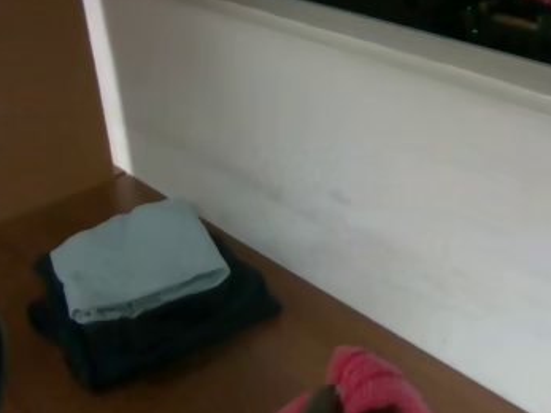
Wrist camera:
(1) Can I get the width of the grey garment?
a) 19 inches
b) 29 inches
c) 12 inches
d) 8 inches
Solution: d
(2) If I'm looking through this camera, how far away is the grey garment?
a) 14 inches
b) 19 inches
c) 39 inches
d) 27 inches
Solution: d
